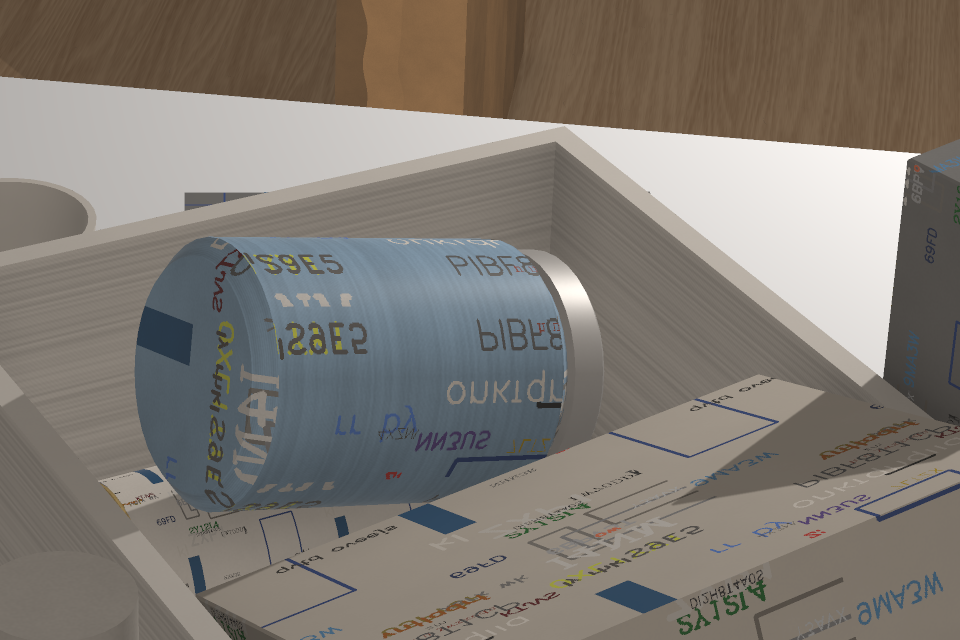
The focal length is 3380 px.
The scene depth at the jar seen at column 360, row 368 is 104.1cm.
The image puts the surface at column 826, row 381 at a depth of 110.4cm.
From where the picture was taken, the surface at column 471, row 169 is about 121.6cm away.
